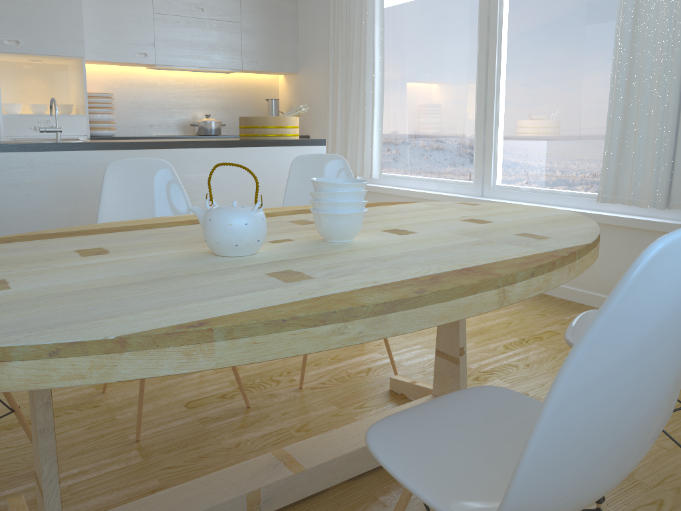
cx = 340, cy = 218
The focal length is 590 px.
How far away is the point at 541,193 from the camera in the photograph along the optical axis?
12.2 feet

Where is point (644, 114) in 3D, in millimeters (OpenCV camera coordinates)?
(1529, -520, 2959)

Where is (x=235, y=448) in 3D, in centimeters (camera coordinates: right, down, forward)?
(-34, 74, 189)

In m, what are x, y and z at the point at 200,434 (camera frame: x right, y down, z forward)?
(-0.47, 0.73, 1.97)

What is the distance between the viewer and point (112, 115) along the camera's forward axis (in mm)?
4935

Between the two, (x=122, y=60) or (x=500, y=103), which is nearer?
(x=500, y=103)

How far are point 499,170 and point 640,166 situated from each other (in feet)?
3.57

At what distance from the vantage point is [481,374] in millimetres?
2453

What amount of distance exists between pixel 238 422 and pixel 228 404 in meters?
0.15

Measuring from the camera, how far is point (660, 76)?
9.39 ft

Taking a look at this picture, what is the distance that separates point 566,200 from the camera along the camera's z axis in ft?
11.6

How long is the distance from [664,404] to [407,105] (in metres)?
3.99

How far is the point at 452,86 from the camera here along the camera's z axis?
4.26 meters

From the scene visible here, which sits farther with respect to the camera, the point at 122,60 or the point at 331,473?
the point at 122,60

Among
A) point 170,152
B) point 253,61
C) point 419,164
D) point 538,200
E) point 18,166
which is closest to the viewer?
point 18,166

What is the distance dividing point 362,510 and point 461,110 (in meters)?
3.15

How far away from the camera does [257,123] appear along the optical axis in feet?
11.6

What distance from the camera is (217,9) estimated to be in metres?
5.21

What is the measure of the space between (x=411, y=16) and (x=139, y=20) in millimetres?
2223

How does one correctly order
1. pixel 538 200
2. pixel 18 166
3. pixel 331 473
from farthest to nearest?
pixel 538 200, pixel 18 166, pixel 331 473

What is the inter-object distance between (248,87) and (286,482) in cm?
483

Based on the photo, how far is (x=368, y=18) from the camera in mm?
4691

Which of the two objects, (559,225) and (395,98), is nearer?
(559,225)
